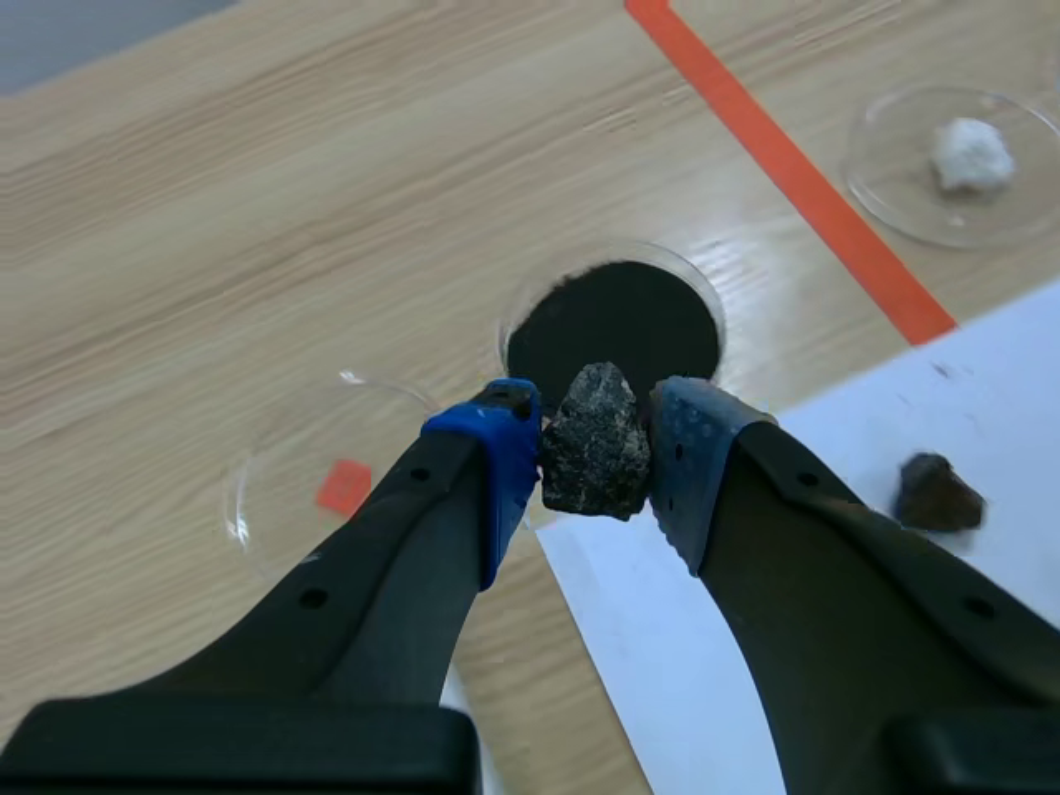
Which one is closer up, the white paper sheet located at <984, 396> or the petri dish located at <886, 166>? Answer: white paper sheet
